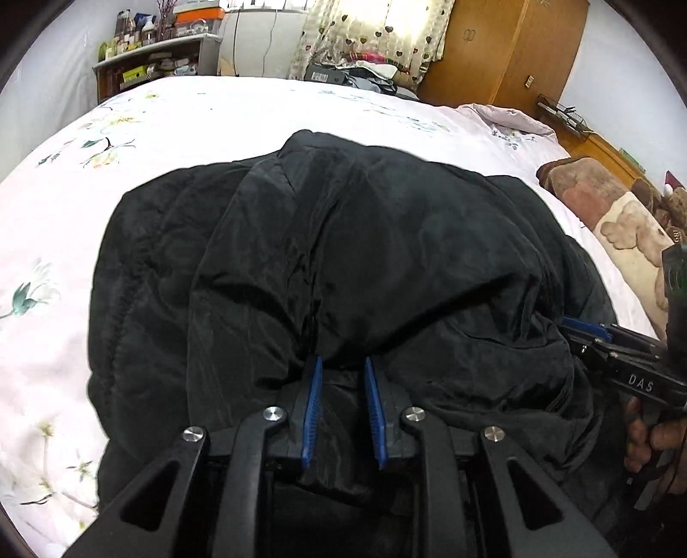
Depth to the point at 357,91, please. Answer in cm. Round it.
Approximately 73 cm

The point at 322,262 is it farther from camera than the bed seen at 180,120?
No

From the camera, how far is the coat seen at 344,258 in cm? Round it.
Approximately 13 cm

